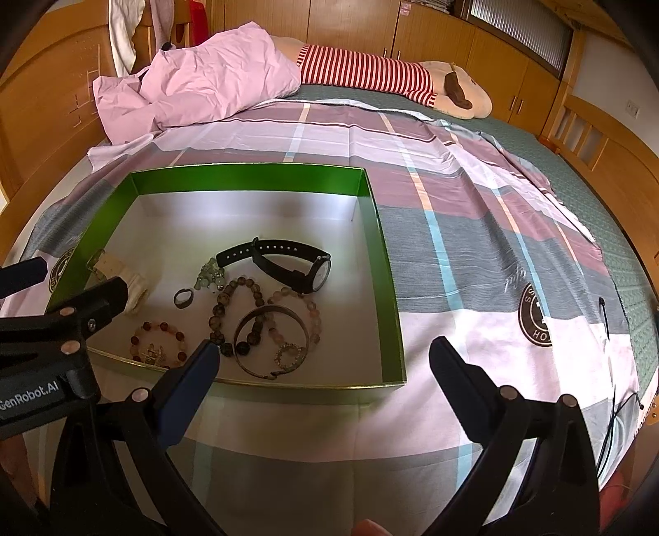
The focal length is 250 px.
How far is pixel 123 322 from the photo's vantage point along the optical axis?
187 millimetres

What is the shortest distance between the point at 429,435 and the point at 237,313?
194 mm

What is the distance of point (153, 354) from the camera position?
6.69 inches

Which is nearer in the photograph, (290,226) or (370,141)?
(290,226)

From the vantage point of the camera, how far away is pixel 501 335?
0.713 ft

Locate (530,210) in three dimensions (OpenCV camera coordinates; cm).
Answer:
(37.7, -10.8, 34.4)

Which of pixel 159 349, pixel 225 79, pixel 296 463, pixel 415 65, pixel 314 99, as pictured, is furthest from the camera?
pixel 415 65

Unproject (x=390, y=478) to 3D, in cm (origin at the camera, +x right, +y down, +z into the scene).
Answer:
(4.9, 15.8, 13.8)

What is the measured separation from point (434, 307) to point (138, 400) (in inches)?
9.61

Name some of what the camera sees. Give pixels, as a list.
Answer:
- thin metal bangle (271, 340)
- black-strapped watch (289, 264)

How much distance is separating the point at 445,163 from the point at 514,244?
8.33 inches

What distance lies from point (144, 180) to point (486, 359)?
1.371 feet

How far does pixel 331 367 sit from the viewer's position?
7.48 inches

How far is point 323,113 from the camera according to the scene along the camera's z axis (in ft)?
1.757

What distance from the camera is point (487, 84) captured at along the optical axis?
0.837m

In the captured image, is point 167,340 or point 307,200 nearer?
point 167,340

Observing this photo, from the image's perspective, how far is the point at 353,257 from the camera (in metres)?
0.262

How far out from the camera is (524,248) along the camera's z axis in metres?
0.307
